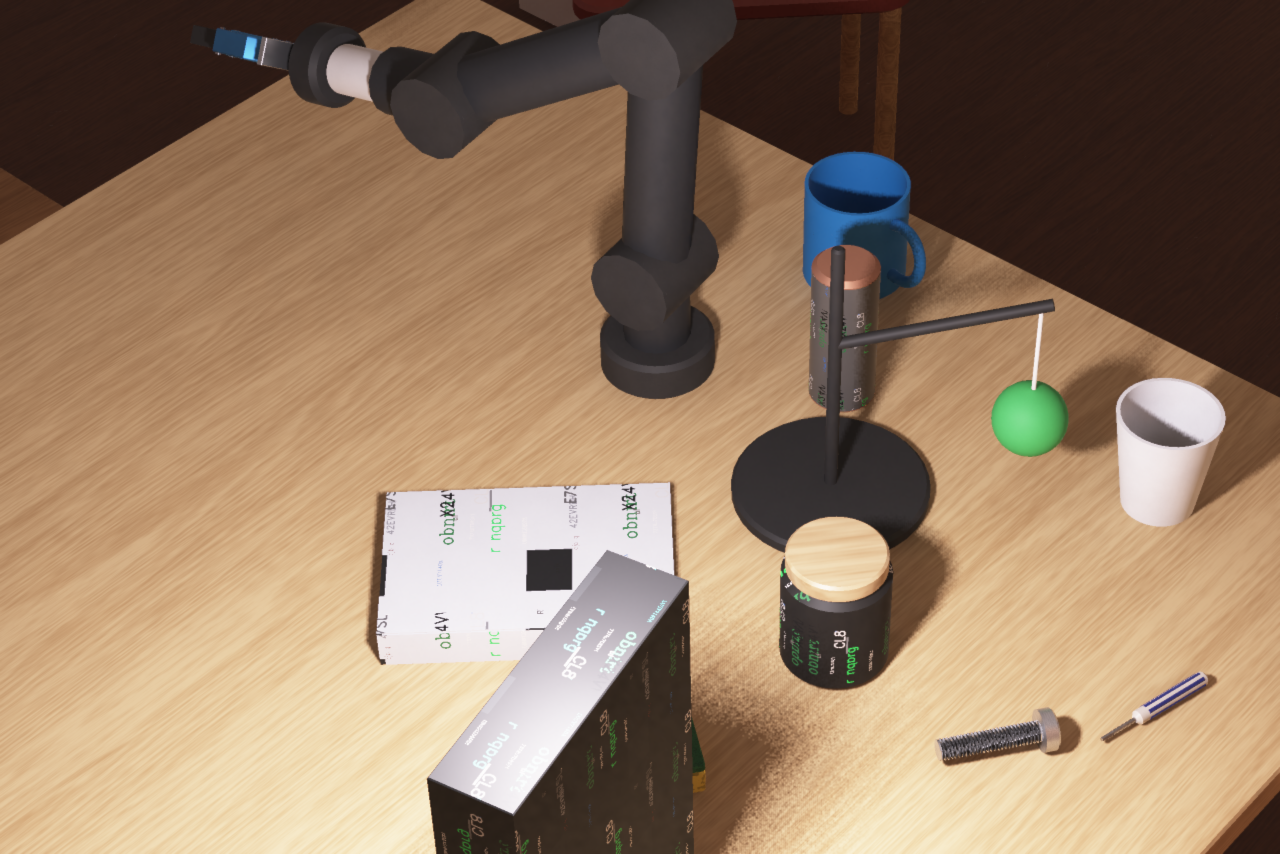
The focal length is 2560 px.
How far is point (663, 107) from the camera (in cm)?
186.9
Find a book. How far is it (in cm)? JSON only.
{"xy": [503, 563], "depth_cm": 187.3}
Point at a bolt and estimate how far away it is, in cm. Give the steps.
Pixel: (1004, 737)
Edge pixels: (935, 751), (1059, 727)
Apparent span = √((1059 - 935)² + (751 - 727)²) = 126 px
Actual span ≈ 8.6 cm
Distance from the camera = focal length × actual span / apparent span = 2560 × 8.6 / 126 = 174.7 cm
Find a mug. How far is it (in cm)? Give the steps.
Pixel: (862, 215)
Edge pixels: (804, 225), (908, 225)
Apparent span = 908 - 804 = 104 px
Actual span ≈ 8.7 cm
Distance from the camera = focal length × actual span / apparent span = 2560 × 8.7 / 104 = 214.2 cm
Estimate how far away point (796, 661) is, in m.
1.81
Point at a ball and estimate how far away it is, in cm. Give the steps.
Pixel: (1029, 418)
Edge pixels: (995, 435), (1064, 401)
Apparent span = √((1064 - 995)² + (435 - 401)²) = 77 px
Actual span ≈ 5.6 cm
Distance from the camera = focal length × actual span / apparent span = 2560 × 5.6 / 77 = 186.2 cm
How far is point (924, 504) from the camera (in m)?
1.94
